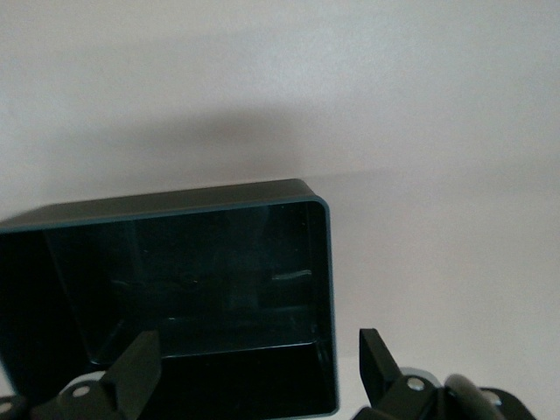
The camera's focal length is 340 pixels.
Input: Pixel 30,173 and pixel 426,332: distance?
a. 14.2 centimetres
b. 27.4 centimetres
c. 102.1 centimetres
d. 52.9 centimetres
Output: d
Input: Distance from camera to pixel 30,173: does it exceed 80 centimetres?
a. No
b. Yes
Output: a
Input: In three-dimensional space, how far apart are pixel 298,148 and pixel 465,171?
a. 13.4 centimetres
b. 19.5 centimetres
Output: b
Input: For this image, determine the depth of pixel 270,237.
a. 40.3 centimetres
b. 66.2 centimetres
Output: a
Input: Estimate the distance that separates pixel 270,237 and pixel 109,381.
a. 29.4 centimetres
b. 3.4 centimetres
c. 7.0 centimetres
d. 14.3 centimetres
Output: a
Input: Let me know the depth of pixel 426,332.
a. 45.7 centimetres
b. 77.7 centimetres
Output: a
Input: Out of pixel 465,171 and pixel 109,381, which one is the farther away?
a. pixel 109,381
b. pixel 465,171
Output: b
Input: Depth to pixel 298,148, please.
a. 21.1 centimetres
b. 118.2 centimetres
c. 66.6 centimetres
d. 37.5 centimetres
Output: d
